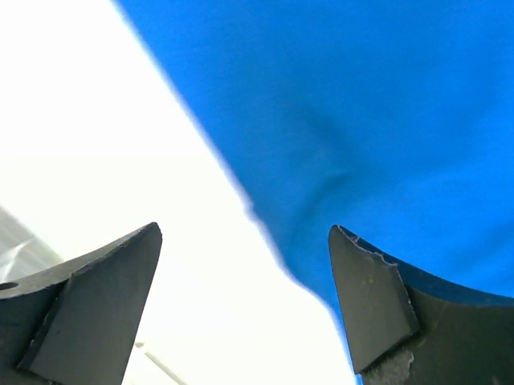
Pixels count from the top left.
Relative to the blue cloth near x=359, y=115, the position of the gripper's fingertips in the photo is lower.
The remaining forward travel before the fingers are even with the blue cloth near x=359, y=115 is 9.9 centimetres.
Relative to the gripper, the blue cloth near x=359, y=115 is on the right.
